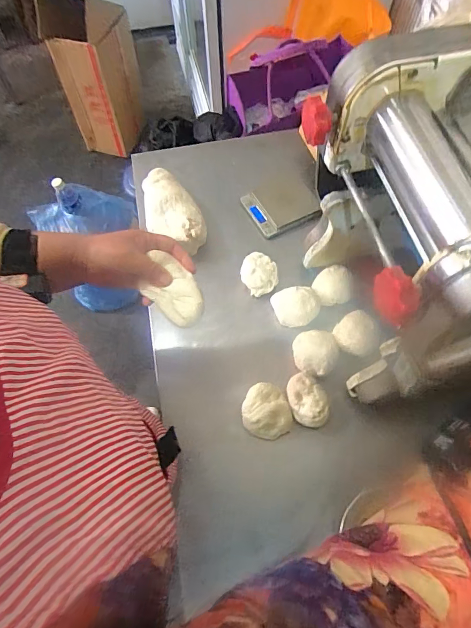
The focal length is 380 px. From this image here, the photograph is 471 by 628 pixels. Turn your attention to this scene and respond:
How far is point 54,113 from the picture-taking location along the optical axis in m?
2.072

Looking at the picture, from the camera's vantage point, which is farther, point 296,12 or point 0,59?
point 0,59

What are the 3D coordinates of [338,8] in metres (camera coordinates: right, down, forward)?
(0.282, -0.837, 1.052)

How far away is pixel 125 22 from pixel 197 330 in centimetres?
153.7

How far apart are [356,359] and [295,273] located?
0.196m

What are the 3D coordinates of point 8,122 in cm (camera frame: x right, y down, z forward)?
(-118.4, -99.9, 200.7)

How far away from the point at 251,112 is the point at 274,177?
35.8 cm

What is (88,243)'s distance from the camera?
43.8 cm

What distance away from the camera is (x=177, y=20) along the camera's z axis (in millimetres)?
2097

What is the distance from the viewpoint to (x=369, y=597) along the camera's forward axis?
0.728ft

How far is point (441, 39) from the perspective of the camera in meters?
0.369

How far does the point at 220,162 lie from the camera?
81.0 centimetres

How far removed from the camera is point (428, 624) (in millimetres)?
212

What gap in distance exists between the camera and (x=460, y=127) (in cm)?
38.9

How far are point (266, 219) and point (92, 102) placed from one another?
1408 mm

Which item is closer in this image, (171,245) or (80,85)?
(171,245)

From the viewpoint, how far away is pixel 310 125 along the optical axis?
0.390 metres

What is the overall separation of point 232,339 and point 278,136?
46.8cm

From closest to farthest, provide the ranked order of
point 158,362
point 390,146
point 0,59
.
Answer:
point 390,146 → point 158,362 → point 0,59

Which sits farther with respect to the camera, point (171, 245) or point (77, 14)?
point (77, 14)

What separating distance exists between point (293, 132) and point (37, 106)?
1912 millimetres

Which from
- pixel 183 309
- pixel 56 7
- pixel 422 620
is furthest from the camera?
pixel 56 7

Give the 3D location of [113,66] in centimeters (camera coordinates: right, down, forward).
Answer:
(-50.9, -103.1, 160.0)
